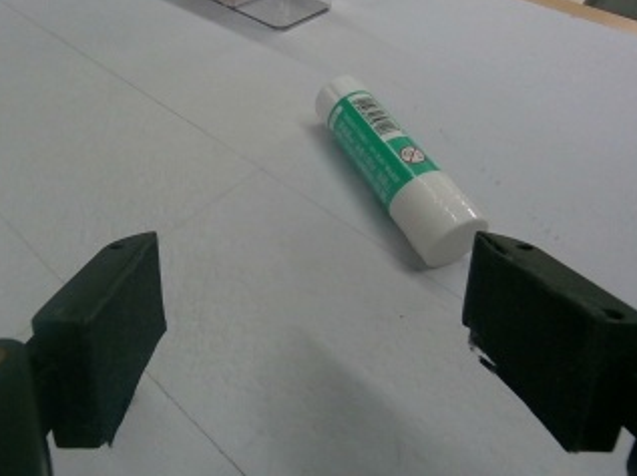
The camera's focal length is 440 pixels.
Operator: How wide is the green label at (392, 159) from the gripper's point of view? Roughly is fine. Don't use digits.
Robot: Twenty-two millimetres
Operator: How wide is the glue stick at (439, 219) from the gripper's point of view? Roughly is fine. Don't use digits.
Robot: Twenty-three millimetres
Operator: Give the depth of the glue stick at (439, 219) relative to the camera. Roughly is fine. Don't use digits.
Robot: One hundred fifty-two millimetres
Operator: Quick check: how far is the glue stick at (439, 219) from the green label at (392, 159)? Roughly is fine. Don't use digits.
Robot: Thirty-one millimetres
